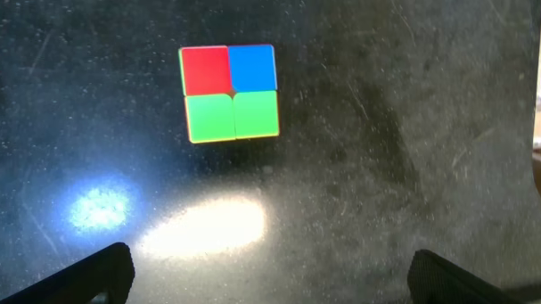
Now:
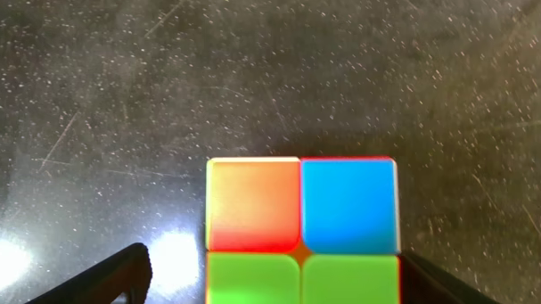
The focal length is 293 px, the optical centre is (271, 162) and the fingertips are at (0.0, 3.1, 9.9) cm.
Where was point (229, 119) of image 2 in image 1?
[174, 33]
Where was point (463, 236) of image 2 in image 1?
[318, 99]
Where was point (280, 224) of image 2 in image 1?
[220, 79]
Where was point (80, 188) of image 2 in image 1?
[68, 88]
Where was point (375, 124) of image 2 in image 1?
[268, 36]
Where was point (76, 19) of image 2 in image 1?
out of view
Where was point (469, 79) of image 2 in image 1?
[319, 7]
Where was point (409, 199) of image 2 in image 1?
[289, 80]
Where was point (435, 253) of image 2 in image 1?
[304, 110]
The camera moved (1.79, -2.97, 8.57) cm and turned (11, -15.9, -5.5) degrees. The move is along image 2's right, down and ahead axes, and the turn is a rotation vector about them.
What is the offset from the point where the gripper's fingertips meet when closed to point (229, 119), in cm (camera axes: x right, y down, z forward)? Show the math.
Match in image 1: (174, 33)
Lens distortion: small
Corrected for the turn = (174, 33) rotated by (-11, 15.9, 5.5) degrees = (271, 96)
Parallax in x = 271 - 229 = 42 px
Pixels from centre = 271 - 271 = 0 px
Depth = (focal length · move right - pixels from centre · move ahead) / parallax = (293 · 1.79 - 0 · 8.57) / 42 = (524.47 - 0) / 42 = 524.47 / 42 = 12.5 cm
Right of the camera = (x - centre x) · depth / focal length = (229 - 271) · 12.5 / 293 = -1.8 cm
Down from the camera = (y - centre y) · depth / focal length = (119 - 162) · 12.5 / 293 = -1.8 cm
Offset = (right, down, depth) - fingertips = (-1.8, -1.8, 12.5) - (0.0, 3.1, 9.9) = (-1.8, -4.9, 2.6) cm
Is that point where the fingertips would close? no
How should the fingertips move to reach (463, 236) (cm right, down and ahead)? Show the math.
Match in image 1: (318, 99)
Lens distortion: small
Corrected for the turn = (318, 99) rotated by (-11, 15.9, 5.5) degrees = (409, 163)
Parallax in y = 163 - 236 = -73 px
Pixels from centre = 163 - 162 = 1 px
Depth = (focal length · move down - pixels from centre · move ahead) / parallax = (293 · (-2.97) - 1 · 8.57) / (-73) = (-870.21 - 8.57) / (-73) = -878.78 / (-73) = 12.0 cm
Right of the camera ≈ 8.0 cm
Down from the camera ≈ 3.1 cm
Offset = (right, down, depth) - fingertips = (8.0, 3.1, 12.0) - (0.0, 3.1, 9.9) = (8.0, 0.0, 2.1) cm
Is that point where the fingertips would close? no
